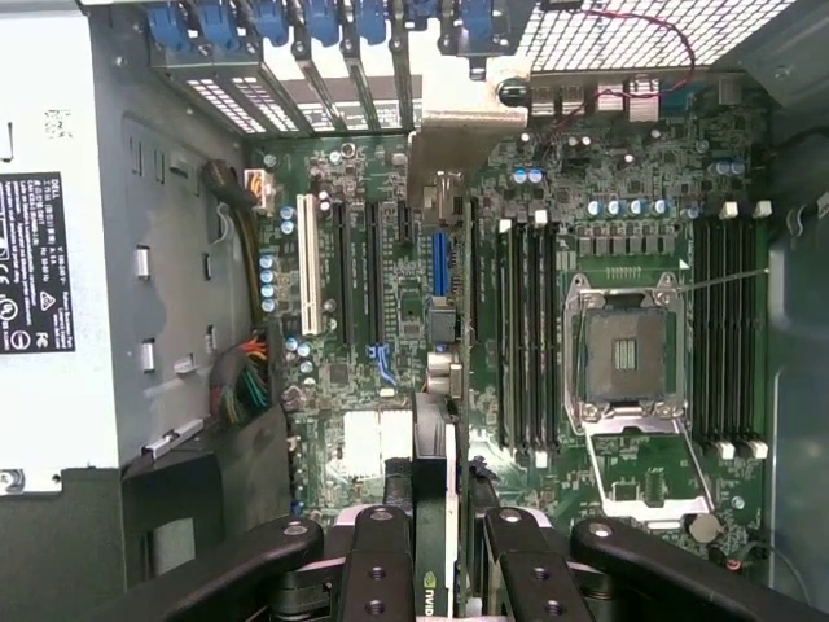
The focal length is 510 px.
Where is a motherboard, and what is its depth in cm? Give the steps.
Position in the image: (614, 242)
Opposite edges: (282, 342), (765, 322)
Size in pixels = sqrt((765 - 282)^2 + (342 - 322)^2) = 483 px
Real size ≈ 30.5 cm
Depth = focal length * real size / size in pixels = 510 * 30.5 / 483 = 32.2 cm
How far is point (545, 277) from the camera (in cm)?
32.0
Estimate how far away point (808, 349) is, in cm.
29.0
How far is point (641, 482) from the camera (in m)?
0.33
